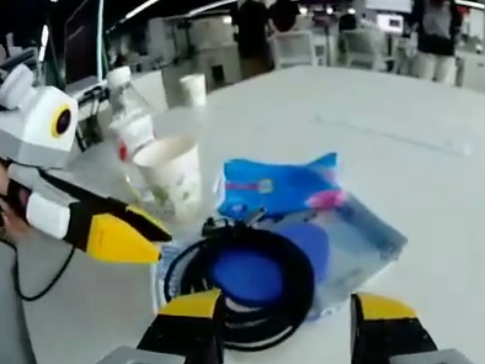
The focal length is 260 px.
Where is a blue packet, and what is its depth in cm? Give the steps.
Location: (283, 190)
Endpoints: (224, 190), (336, 182)
Size in pixels = sqrt((336 - 224)^2 + (190 - 182)^2) = 112 px
Real size: about 12.2 cm
Depth = focal length * real size / size in pixels = 260 * 12.2 / 112 = 28.3 cm
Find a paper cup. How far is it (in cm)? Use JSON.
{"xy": [192, 83], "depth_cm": 65.5}
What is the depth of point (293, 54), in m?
2.668
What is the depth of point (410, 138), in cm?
41.5
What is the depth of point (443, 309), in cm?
16.1
